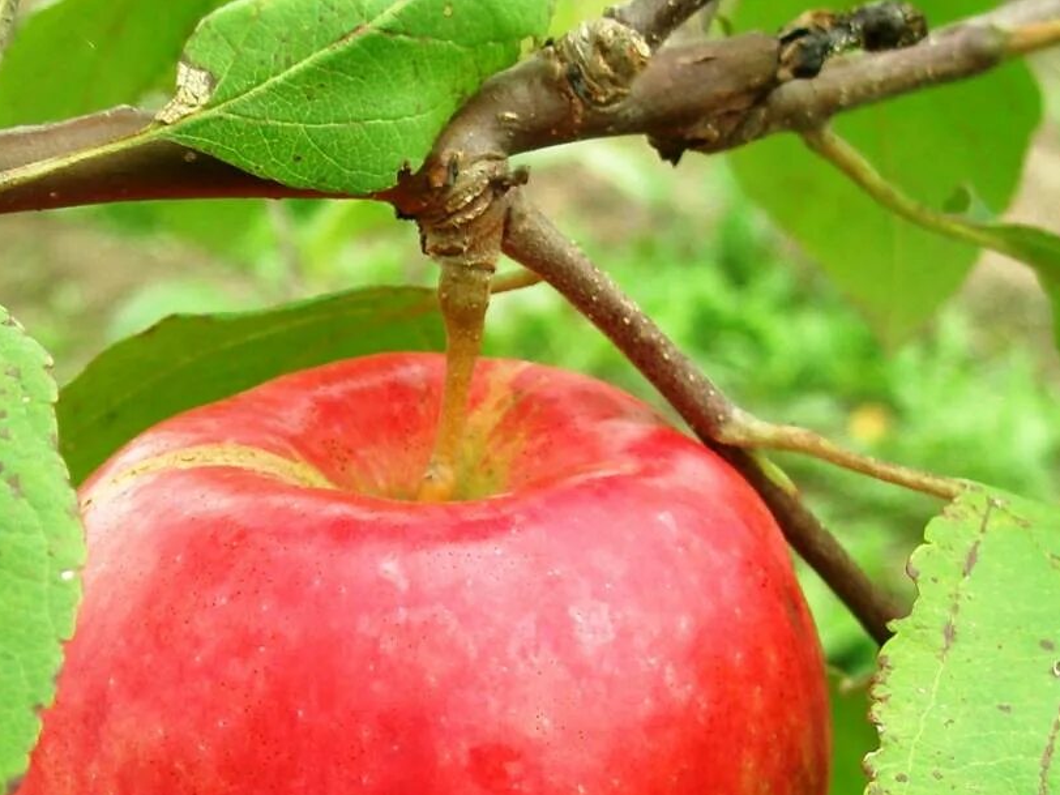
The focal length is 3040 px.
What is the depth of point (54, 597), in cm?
22.5
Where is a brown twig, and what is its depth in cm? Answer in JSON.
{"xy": [692, 402], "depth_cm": 27.9}
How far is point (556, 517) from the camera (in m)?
0.261
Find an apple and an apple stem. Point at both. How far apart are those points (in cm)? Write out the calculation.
Apple: at (422, 761), depth ≈ 25.0 cm
Apple stem: at (458, 370), depth ≈ 27.9 cm
Gap across the image ≈ 3.5 cm
Depth gap = 27.9 - 25.0 = 2.9 cm
Straight-line distance = √(gap across the image² + depth gap²) = √(3.5² + 2.9²) = 4.5 cm
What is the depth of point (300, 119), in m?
0.244
